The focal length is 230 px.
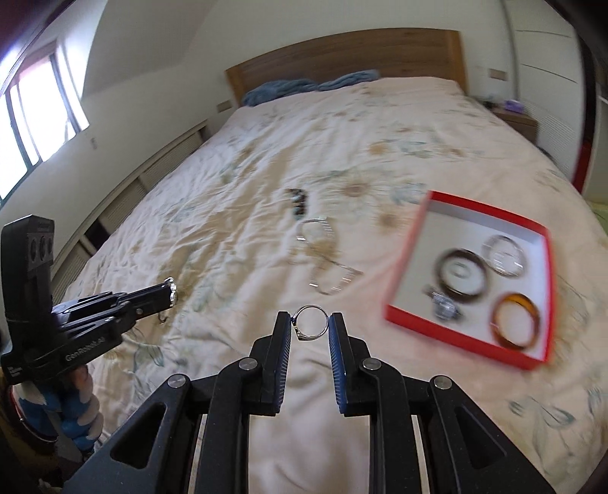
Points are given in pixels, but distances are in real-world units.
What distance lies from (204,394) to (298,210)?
0.40 meters

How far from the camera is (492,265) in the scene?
0.802ft

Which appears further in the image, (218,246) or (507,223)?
(218,246)

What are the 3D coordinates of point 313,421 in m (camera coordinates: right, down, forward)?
(0.004, 0.158, 0.188)

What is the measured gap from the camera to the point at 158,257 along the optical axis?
1.461ft

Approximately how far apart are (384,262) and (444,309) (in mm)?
103

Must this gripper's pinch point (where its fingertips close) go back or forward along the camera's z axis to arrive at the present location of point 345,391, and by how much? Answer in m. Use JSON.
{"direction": "back", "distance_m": 0.059}

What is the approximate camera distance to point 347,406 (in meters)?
0.07

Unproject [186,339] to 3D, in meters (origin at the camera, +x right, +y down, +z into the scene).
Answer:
(-0.182, 0.120, 0.299)

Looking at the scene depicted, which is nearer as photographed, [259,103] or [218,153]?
[218,153]

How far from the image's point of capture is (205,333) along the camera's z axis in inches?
11.46

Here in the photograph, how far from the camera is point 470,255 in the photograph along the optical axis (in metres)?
0.27

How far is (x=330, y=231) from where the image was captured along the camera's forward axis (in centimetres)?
36.9

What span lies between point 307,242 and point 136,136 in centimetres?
178.2

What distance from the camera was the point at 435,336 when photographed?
8.24 inches

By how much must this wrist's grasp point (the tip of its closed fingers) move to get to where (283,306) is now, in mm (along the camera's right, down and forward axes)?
(-36, 26, 176)

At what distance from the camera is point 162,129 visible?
143.8 centimetres

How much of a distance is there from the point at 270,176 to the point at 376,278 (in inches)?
15.30

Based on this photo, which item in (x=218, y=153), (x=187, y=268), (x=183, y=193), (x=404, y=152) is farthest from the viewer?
(x=218, y=153)

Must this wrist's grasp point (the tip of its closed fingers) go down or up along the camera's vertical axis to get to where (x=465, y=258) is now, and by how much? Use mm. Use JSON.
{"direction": "up", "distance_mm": 37}

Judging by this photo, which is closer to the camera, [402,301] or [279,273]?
[402,301]

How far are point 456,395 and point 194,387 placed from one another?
0.09 meters

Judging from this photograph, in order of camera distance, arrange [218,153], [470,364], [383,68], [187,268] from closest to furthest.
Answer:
[470,364], [187,268], [218,153], [383,68]

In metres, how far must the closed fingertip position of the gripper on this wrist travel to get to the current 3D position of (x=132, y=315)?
0.13

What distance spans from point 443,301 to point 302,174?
0.41m

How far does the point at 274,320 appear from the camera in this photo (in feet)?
0.97

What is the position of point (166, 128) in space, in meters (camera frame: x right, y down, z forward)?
(-1.202, -1.093, 1.469)
